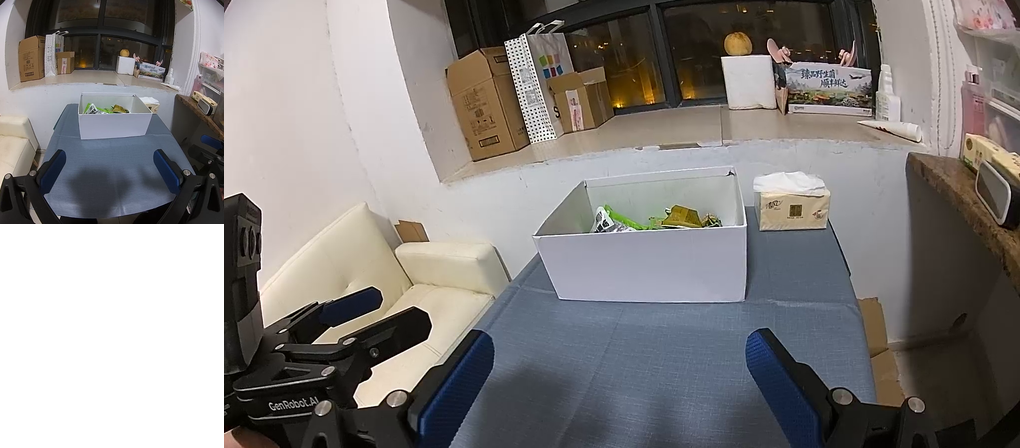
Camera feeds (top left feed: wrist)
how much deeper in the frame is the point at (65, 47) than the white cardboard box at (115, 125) Approx. 0.537 m.
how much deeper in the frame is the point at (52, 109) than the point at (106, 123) Approx. 0.300 m.
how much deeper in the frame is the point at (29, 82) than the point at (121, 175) Approx. 0.364 m.
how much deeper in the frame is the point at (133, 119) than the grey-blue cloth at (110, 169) Approx. 0.090 m.
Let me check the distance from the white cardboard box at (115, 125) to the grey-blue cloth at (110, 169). Approx. 0.158 m.
